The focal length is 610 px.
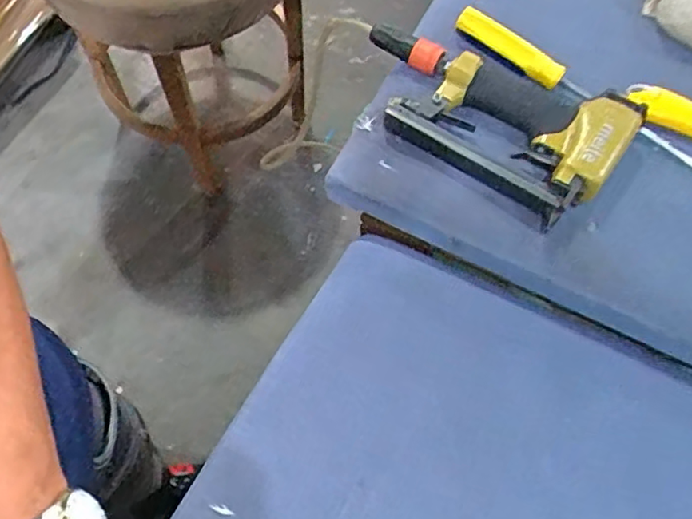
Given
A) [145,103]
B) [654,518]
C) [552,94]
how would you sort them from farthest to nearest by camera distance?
[145,103] > [552,94] > [654,518]

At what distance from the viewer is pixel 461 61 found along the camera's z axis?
1.782 ft

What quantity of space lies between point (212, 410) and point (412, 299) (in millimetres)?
834

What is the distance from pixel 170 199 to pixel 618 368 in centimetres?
109.7

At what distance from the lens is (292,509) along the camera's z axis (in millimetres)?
476

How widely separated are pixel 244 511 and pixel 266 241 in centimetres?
95.8

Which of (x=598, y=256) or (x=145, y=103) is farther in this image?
(x=145, y=103)

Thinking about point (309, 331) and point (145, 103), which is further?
point (145, 103)

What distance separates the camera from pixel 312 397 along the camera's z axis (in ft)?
1.716

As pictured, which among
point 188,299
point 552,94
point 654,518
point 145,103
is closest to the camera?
point 654,518

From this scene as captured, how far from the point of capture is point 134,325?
1330 millimetres

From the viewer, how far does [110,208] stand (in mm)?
1387

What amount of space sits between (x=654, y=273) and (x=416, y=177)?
0.709 feet

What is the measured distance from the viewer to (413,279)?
0.555 meters

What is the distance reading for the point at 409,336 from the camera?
54.0cm

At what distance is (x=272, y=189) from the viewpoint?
1.462 meters

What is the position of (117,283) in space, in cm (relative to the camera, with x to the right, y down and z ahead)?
(-50.4, 5.4, 135.1)

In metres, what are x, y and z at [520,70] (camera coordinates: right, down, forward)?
(0.163, -0.177, 0.572)

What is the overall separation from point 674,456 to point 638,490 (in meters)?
0.041

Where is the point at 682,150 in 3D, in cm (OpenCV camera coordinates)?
(29.2, -9.5, 53.0)

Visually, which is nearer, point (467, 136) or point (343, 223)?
point (467, 136)

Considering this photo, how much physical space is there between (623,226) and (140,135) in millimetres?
1128

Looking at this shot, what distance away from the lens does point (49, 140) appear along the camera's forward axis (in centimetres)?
143.2
